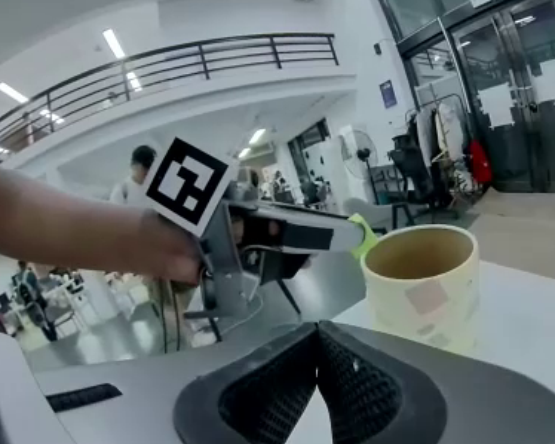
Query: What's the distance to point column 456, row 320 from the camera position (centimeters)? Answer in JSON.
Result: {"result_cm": 22.0}
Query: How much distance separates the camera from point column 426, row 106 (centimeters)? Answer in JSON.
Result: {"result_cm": 264.3}
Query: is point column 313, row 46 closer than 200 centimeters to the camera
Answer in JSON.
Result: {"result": false}
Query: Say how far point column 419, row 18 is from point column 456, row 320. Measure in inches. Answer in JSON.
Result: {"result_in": 173.7}
